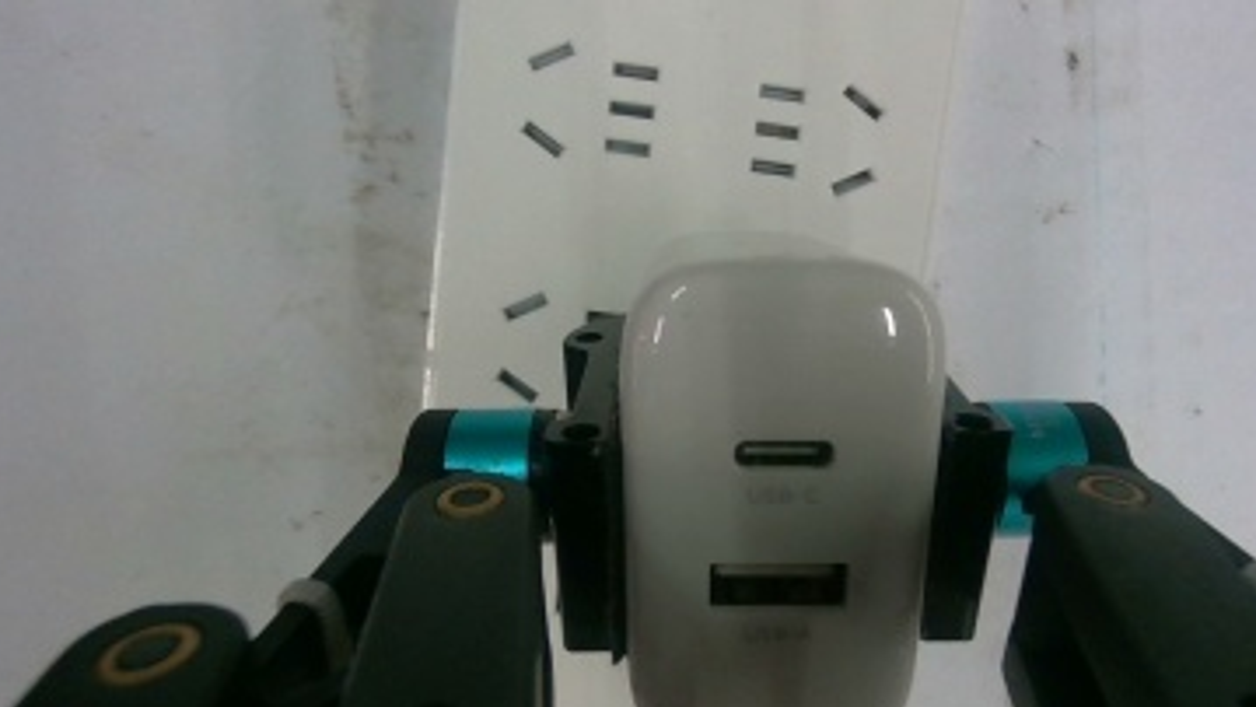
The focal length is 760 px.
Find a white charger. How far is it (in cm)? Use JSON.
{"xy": [778, 526], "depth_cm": 8.7}
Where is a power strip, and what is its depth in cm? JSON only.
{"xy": [697, 145], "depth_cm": 13.0}
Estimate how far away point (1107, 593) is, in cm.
6.2
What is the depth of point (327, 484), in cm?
16.1
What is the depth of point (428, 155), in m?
0.156
